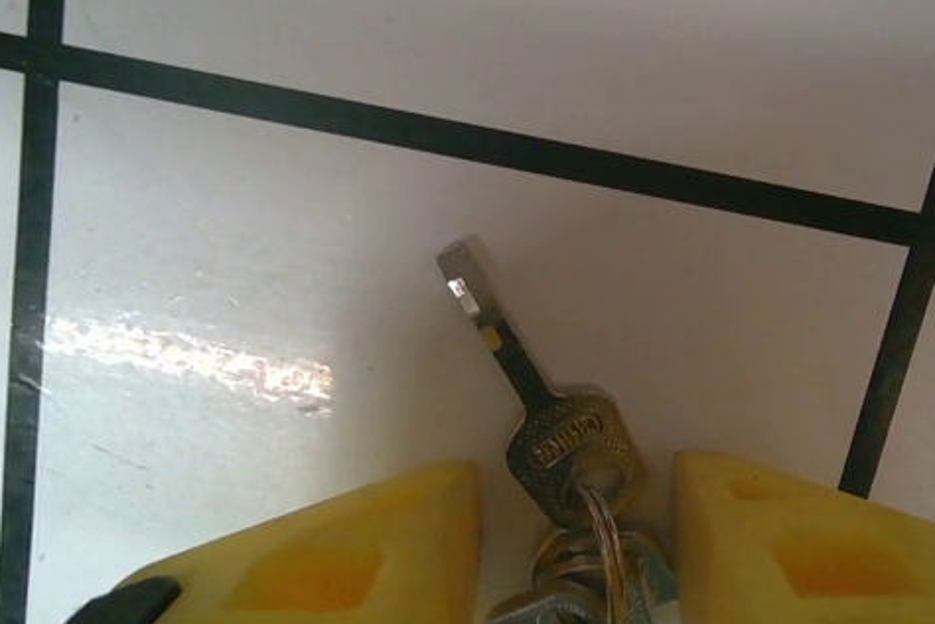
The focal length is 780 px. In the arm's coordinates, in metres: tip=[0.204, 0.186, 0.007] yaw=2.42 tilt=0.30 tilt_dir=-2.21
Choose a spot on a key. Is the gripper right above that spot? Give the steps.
Key: pixel (553, 441)
Where the gripper would land: (573, 495)
Error right in the picture: about -0.002 m
Error up in the picture: about 0.009 m
Picture right, in the arm's axes = (cos(yaw), sin(yaw)) = (cos(2.42), sin(2.42)) = (-0.751, 0.661)
Picture up, in the arm's axes = (-sin(yaw), cos(yaw)) = (-0.661, -0.751)
Move = error right * picture right + error up * picture up = -0.002 * (-0.751, 0.661) + 0.009 * (-0.661, -0.751) = (-0.004, -0.008) m
New position = tip + move = (0.204, 0.186) + (-0.004, -0.008) = (0.200, 0.178) m
Length of the move = sqrt((-0.004)^2 + (-0.008)^2) = 0.009 m
Lined up (within 0.02 m)? 0.009 < 0.02, so yes
